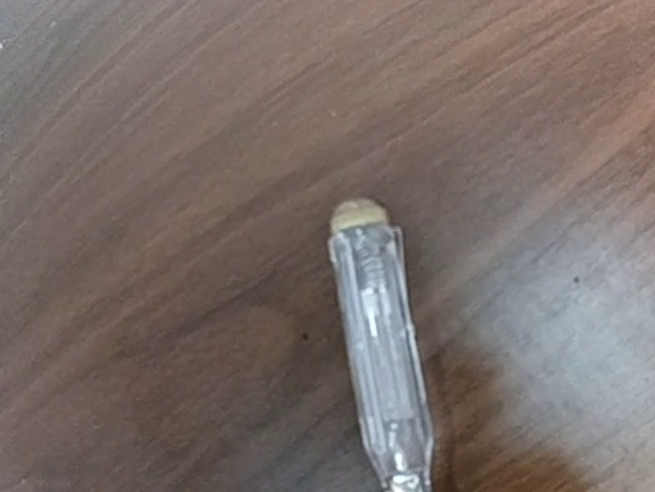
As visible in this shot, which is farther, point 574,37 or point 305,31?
point 305,31

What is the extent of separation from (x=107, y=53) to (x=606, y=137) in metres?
0.191

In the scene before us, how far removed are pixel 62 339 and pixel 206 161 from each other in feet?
0.241

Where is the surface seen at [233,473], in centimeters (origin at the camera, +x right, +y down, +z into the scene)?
(-2.4, 5.4, 12.0)

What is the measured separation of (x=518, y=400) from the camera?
0.329 ft

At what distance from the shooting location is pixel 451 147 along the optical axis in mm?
126

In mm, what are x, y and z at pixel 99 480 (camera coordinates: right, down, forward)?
(-68, 65, 136)

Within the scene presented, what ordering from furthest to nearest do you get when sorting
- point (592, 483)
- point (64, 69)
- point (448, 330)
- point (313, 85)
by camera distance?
point (64, 69) → point (313, 85) → point (448, 330) → point (592, 483)

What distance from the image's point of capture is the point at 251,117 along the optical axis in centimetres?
15.6

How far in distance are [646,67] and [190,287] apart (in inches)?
5.20

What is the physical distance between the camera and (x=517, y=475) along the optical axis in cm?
9.5

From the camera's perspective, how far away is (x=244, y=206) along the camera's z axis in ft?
0.476

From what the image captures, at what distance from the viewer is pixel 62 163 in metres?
0.190

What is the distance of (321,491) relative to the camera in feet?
0.361

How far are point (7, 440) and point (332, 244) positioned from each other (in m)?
0.138

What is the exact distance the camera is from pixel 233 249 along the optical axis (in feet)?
0.464

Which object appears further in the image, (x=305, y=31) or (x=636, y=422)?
(x=305, y=31)

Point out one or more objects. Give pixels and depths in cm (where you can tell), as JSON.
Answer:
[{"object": "clear-handled screwdriver", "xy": [383, 371]}, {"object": "tabletop", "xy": [635, 148], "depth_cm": 10.8}]
